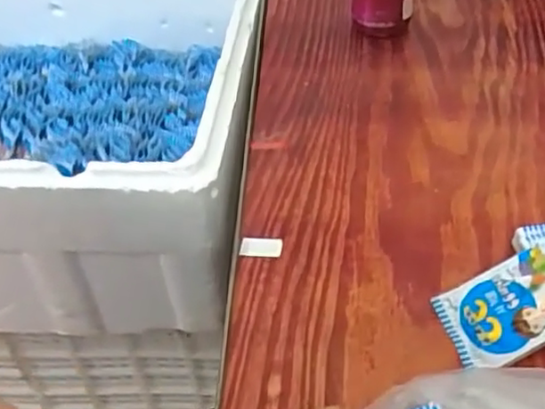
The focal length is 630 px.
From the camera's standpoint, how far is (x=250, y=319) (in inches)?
18.51

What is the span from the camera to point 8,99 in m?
0.822

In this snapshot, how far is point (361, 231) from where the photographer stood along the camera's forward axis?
1.679 feet

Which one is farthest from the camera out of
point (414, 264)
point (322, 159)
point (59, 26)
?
point (59, 26)

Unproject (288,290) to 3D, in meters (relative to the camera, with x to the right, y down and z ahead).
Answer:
(0.013, 0.063, 0.480)

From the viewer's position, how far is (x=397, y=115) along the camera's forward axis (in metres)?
0.613

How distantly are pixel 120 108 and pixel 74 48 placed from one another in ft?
0.544

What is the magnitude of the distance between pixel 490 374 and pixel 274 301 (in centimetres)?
16.2

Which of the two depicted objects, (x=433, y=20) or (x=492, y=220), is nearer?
(x=492, y=220)

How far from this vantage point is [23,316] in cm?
68.0

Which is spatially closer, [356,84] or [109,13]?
[356,84]

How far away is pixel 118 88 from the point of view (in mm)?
829

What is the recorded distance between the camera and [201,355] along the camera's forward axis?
2.701 ft

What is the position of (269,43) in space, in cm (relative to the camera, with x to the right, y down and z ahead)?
(-0.4, -18.3, 69.9)

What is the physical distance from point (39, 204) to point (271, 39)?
0.304 metres

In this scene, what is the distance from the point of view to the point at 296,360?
1.449 ft

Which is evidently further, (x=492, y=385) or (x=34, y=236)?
(x=34, y=236)

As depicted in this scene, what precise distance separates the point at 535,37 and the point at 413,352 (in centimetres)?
44.6

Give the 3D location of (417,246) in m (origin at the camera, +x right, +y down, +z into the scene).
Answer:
(0.116, 0.033, 0.500)

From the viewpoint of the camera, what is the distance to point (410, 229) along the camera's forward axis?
1.686ft

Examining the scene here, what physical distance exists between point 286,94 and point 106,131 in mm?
237

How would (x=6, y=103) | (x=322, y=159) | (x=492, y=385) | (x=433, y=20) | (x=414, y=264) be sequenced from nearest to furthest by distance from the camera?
(x=492, y=385) < (x=414, y=264) < (x=322, y=159) < (x=433, y=20) < (x=6, y=103)

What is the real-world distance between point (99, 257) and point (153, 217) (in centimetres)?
8.0
